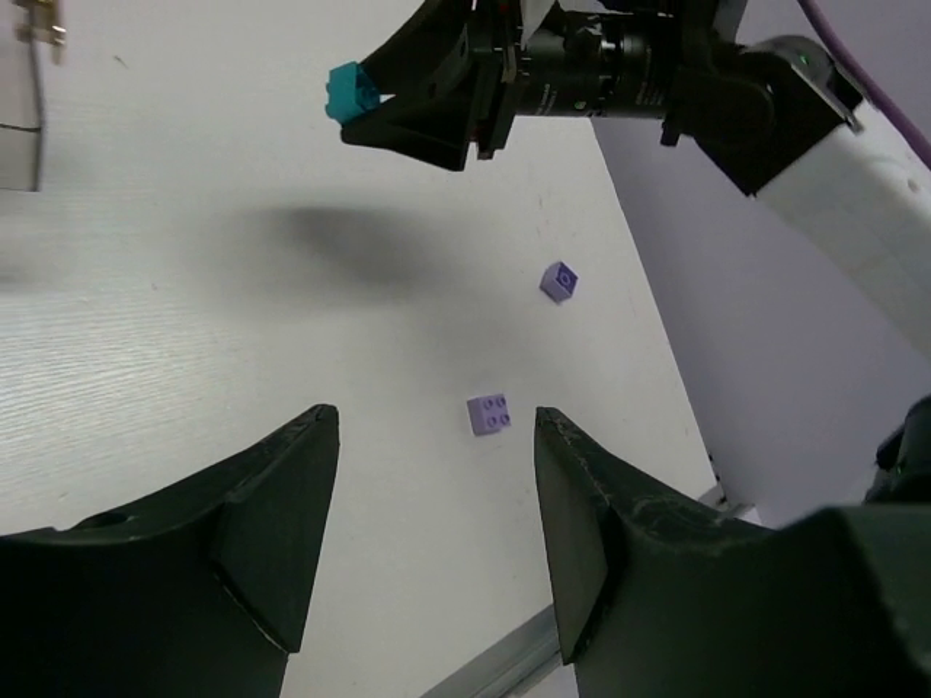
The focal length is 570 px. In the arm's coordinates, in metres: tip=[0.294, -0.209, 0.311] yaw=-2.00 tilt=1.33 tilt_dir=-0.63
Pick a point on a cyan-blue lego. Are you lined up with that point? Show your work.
Cyan-blue lego: at (354, 93)
Going straight down, the gripper lands at: (168, 513)
Error right in the image ≈ 0.025 m
Error up in the image ≈ 0.233 m
Image right, in the arm's axes = (cos(yaw), sin(yaw)) = (cos(-2.00), sin(-2.00)) = (-0.416, -0.909)
Image up, in the arm's axes = (-sin(yaw), cos(yaw)) = (0.909, -0.416)
Move = error right · image right + error up · image up = 0.025 · (-0.416, -0.909) + 0.233 · (0.909, -0.416) = (0.201, -0.120) m
Goal = tip + move = (0.294, -0.209) + (0.201, -0.120) = (0.495, -0.329) m
Distance to move = √(0.201² + (-0.120)²) = 0.234 m
Lined up (within 0.02 m)? 0.234 ≥ 0.02, so no
